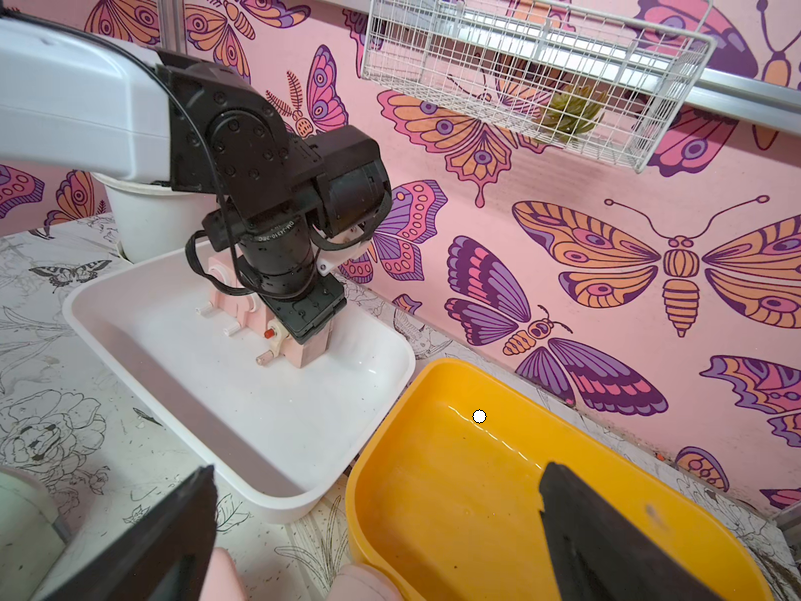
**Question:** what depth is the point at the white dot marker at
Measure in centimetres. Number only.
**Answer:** 43.9

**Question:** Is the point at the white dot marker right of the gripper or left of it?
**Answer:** right

